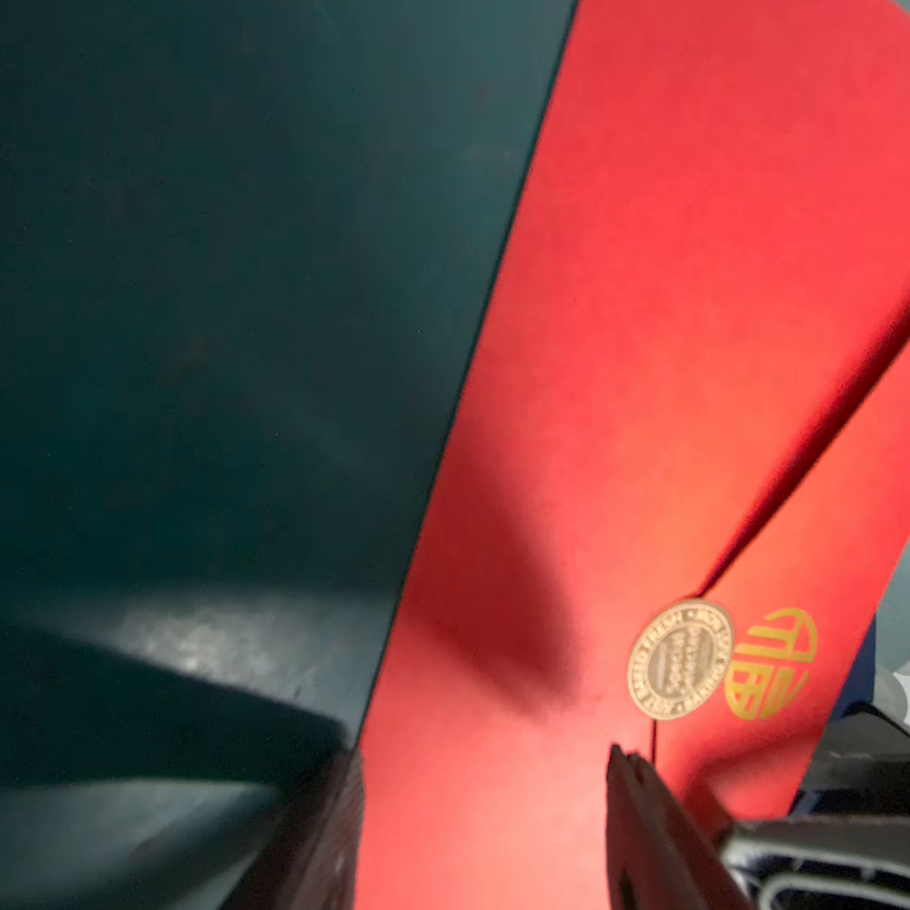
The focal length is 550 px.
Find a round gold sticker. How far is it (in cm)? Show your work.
Pixel: (681, 657)
Edges: (638, 707), (724, 610)
Size in pixels = sqrt((724 - 638)**2 + (707 - 610)**2) = 130 px
True size ~ 2.4 cm
Distance = focal length * true size / size in pixels = 550 * 2.4 / 130 = 10.2 cm
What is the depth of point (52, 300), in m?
0.05
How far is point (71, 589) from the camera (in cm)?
5.5
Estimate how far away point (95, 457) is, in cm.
5.3
